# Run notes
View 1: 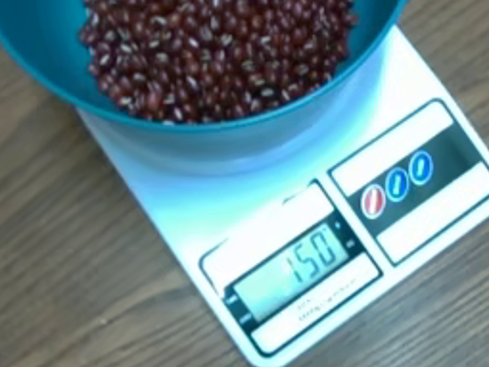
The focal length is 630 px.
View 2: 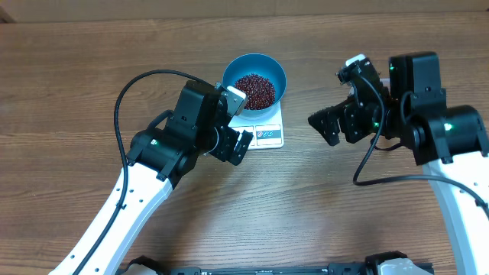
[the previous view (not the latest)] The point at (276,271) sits 29.0 centimeters from the camera.
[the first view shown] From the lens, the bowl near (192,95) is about 27.3 centimeters away.
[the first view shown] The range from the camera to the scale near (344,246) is 29.0 centimeters.
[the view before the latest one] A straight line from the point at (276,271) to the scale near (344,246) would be 3.4 centimeters long.
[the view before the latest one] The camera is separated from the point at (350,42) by 28.5 centimeters.
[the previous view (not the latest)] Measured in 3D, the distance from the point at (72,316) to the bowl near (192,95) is 12.5 centimeters.
